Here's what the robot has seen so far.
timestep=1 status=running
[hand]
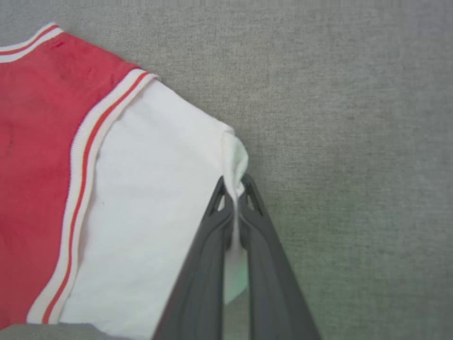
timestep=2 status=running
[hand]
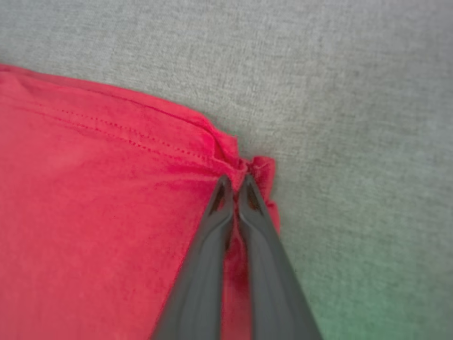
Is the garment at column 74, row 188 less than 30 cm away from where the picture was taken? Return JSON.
{"estimate": true}
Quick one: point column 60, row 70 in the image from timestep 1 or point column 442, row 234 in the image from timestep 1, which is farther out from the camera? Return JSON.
{"estimate": "point column 60, row 70 in the image from timestep 1"}
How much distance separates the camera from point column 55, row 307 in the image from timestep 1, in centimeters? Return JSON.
{"estimate_cm": 13.0}
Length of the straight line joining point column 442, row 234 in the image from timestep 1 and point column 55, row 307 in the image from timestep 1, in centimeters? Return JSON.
{"estimate_cm": 21.2}
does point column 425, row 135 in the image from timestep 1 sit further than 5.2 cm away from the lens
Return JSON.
{"estimate": true}
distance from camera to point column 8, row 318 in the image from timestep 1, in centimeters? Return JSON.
{"estimate_cm": 13.6}
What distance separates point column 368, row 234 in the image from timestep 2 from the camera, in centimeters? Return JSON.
{"estimate_cm": 10.6}
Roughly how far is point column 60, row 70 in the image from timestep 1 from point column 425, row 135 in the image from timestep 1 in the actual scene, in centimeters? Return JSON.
{"estimate_cm": 23.0}
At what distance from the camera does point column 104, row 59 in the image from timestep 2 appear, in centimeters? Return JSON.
{"estimate_cm": 14.9}
